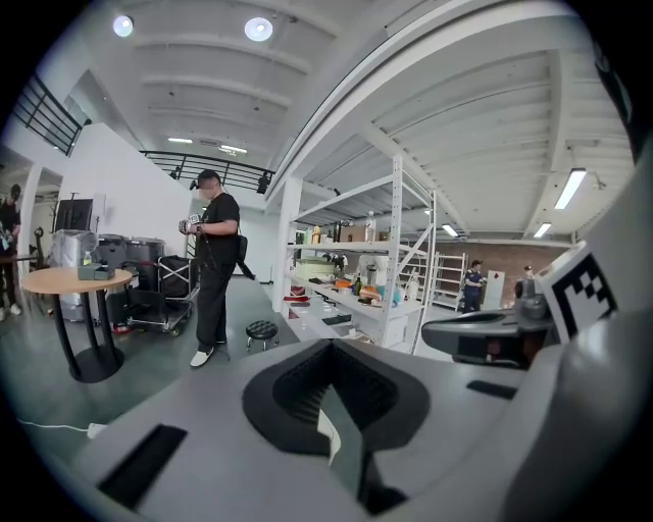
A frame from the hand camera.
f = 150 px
Tell me if the spot at pixel 387,297 is farther away than the spot at pixel 360,147. Yes or no?
no
Am I right that the spot at pixel 367,150 is closer to the camera than the spot at pixel 343,131, or not? Yes or no?
no
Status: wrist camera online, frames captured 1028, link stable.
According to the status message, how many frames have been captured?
The status message reports that 1028 frames have been captured.
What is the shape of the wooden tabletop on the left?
Round
Relative to the camera, is the stool at pixel 261,329 farther off than the standing person at pixel 214,266? Yes or no?
yes
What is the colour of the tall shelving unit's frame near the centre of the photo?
White
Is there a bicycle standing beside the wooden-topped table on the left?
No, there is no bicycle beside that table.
Which one's nearer, the spot at pixel 444,169 or the spot at pixel 255,250? Tell me briefly.
The spot at pixel 444,169, by the look of it.
